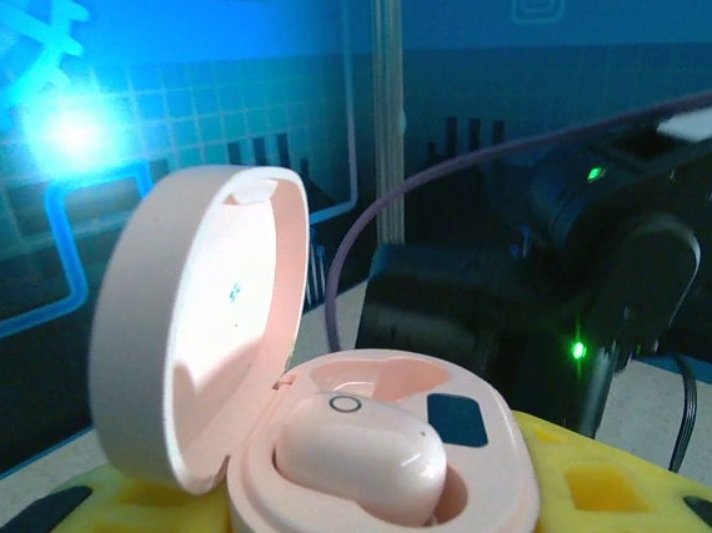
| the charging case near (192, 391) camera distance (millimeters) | 65 |
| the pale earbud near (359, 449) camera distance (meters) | 0.06 |
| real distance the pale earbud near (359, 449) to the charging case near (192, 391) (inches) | 1 |
